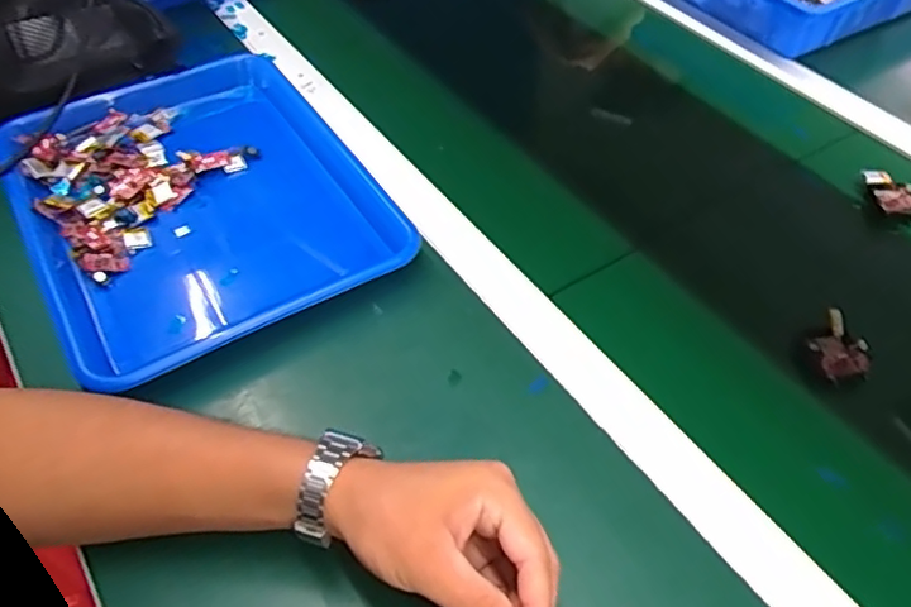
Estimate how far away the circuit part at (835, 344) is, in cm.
50.3
